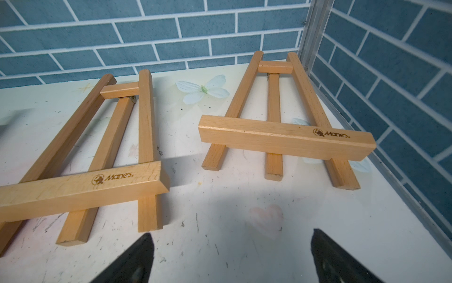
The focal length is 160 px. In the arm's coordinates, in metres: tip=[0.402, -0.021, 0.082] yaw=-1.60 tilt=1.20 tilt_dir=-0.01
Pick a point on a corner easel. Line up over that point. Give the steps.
Corner easel: pixel (336, 145)
Spot straight below the gripper: (231, 260)
Offset right in the picture: about 0.115 m
Offset up in the picture: about 0.090 m
Picture right, in the arm's axes = (cos(yaw), sin(yaw)) = (cos(-1.60), sin(-1.60)) = (-0.029, -1.000)
Picture up, in the arm's axes = (-sin(yaw), cos(yaw)) = (1.000, -0.029)
Move = offset right * picture right + offset up * picture up = 0.115 * (-0.029, -1.000) + 0.090 * (1.000, -0.029) = (0.087, -0.118) m
Target = tip + move = (0.402, -0.021) + (0.087, -0.118) = (0.489, -0.139) m
Length of the move = sqrt(0.087^2 + (-0.118)^2) = 0.147 m
Already lined up (within 0.02 m)? 0.147 >= 0.02, so no
